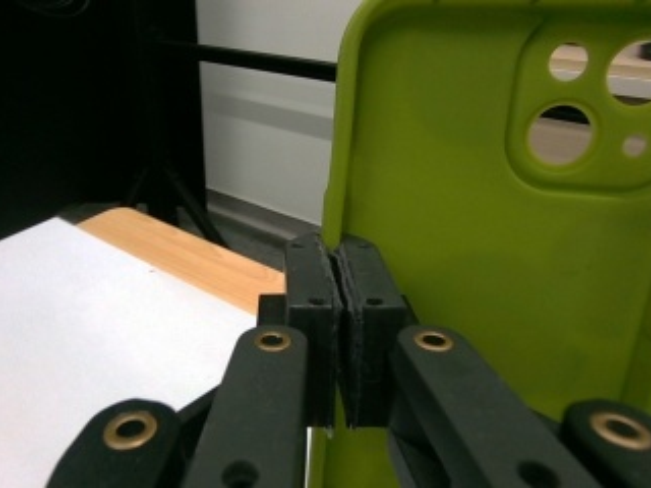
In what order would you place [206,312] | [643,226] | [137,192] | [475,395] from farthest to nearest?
1. [137,192]
2. [206,312]
3. [643,226]
4. [475,395]

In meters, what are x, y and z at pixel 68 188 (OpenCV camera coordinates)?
(-0.818, -0.178, 1.334)

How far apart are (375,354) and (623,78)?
4.002 ft

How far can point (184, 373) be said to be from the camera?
14.12 inches

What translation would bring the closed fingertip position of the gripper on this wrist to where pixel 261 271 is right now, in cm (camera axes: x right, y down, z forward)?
(-7.6, 2.4, 40.6)

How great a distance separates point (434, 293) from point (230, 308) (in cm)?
33.6

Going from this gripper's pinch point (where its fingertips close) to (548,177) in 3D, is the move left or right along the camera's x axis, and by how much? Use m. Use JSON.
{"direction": "right", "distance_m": 0.054}

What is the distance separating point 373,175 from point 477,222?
0.030 m

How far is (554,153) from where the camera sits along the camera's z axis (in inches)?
46.81

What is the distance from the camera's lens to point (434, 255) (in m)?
0.120

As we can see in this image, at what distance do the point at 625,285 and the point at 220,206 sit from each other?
6.003 feet

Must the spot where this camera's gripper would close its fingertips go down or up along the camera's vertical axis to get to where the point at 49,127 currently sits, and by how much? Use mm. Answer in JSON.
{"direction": "up", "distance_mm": 352}

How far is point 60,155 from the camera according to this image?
1276mm

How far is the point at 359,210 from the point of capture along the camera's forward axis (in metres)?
0.115

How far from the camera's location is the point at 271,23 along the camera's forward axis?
1369 mm

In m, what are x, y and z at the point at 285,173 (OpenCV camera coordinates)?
(-0.150, -0.262, 1.645)

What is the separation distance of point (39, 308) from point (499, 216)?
0.442 m

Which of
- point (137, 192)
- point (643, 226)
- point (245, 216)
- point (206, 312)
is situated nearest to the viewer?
point (643, 226)

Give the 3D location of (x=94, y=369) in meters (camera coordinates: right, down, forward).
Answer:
(-0.193, 0.105, 0.353)

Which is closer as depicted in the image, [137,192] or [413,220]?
[413,220]

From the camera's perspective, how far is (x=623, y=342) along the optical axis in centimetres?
11.8

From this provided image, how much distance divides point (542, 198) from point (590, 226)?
1.3cm

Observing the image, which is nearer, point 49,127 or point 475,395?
point 475,395

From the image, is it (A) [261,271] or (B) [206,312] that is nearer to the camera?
(B) [206,312]

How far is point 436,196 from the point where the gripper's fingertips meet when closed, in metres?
0.035

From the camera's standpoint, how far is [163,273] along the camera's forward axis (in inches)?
18.52

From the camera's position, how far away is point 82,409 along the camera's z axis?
31.9cm
